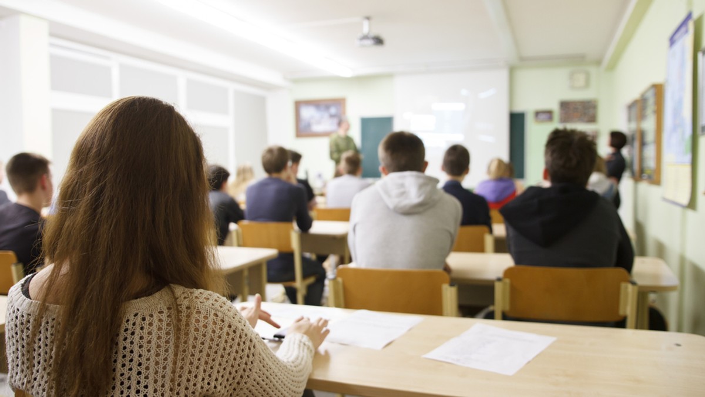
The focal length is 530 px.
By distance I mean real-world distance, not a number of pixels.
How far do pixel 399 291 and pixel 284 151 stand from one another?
2.27m

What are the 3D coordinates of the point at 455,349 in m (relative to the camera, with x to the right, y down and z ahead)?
(0.26, 0.38, 1.36)

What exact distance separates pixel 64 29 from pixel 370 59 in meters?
4.27

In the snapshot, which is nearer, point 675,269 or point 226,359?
point 226,359

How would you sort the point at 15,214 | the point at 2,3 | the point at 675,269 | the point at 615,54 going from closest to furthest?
the point at 15,214, the point at 675,269, the point at 2,3, the point at 615,54

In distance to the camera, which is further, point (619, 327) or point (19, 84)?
point (19, 84)

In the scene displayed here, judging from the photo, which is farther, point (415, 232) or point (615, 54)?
point (615, 54)

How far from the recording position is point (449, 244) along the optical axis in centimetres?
241

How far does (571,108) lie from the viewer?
8.55 meters

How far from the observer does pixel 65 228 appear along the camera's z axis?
2.99 ft

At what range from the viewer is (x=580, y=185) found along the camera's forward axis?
7.52 feet

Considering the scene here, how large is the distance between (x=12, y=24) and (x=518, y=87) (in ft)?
23.2

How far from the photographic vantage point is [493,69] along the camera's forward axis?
8680 mm

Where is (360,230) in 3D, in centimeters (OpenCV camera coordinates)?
(4, 15, 247)

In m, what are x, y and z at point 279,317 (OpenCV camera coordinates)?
(-0.23, 0.38, 1.68)

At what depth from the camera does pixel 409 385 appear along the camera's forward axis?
1.15m

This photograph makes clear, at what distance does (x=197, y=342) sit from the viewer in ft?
3.00

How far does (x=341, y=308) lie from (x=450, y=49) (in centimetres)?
668

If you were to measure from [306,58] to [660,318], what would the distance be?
242 inches

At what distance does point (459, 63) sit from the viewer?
337 inches

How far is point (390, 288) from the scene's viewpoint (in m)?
1.89

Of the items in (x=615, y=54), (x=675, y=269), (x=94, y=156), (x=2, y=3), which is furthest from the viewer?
(x=615, y=54)

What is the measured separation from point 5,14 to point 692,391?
20.4 feet
